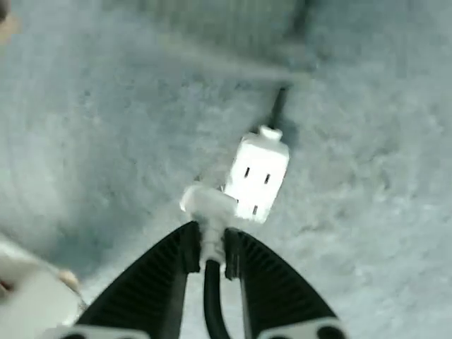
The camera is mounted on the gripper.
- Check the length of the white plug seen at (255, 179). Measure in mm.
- Around 56 millimetres, longest side.
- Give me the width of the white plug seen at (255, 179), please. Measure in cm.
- It's about 3.1 centimetres across.
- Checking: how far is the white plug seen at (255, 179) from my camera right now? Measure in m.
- The white plug seen at (255, 179) sits about 0.184 metres away.
